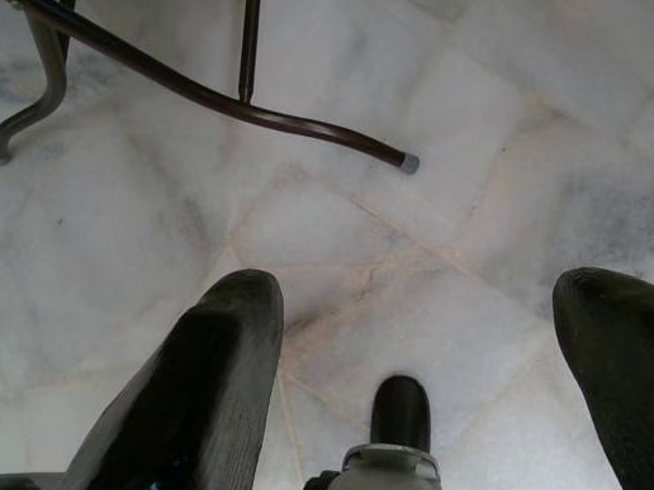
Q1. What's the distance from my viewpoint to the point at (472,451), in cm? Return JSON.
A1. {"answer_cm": 60.9}

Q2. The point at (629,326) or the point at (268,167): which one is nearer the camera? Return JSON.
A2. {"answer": "point at (629,326)"}

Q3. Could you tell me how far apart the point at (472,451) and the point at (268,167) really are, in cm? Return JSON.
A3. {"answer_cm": 46.2}

